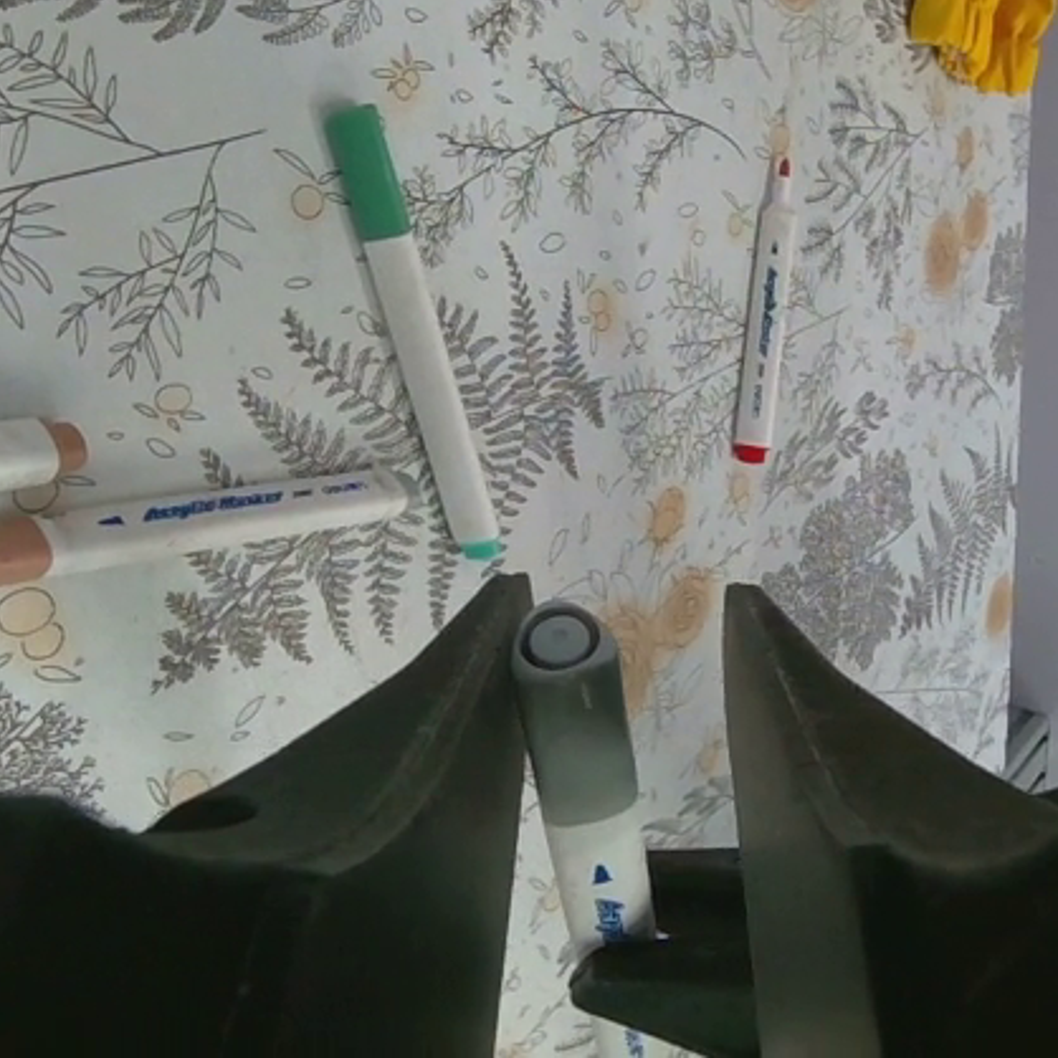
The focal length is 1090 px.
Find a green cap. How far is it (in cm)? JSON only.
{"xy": [355, 122], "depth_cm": 25.3}
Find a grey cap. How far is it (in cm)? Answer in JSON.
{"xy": [565, 664], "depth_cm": 12.4}
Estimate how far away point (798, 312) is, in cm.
43.3
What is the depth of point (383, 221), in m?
0.261
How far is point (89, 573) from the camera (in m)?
0.226
